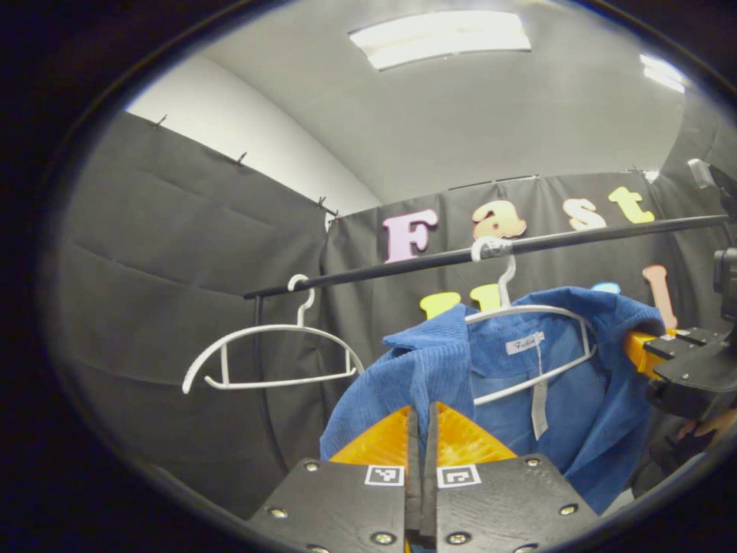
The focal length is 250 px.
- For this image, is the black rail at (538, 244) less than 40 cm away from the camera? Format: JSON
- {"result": true}
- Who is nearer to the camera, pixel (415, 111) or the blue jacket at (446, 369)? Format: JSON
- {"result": "blue jacket at (446, 369)"}
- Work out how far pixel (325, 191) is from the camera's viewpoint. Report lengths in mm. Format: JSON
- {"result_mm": 2092}
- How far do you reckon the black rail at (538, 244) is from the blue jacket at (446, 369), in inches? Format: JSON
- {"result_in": 7.8}
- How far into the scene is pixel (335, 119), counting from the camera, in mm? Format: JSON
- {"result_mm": 1858}
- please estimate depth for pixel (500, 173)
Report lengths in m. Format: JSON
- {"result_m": 2.150}
